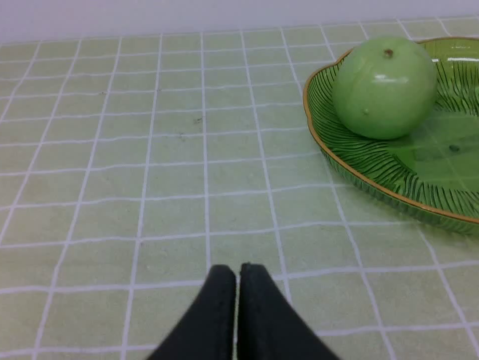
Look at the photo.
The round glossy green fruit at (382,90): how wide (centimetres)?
7.6 cm
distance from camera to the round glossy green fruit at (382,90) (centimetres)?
33.9 cm
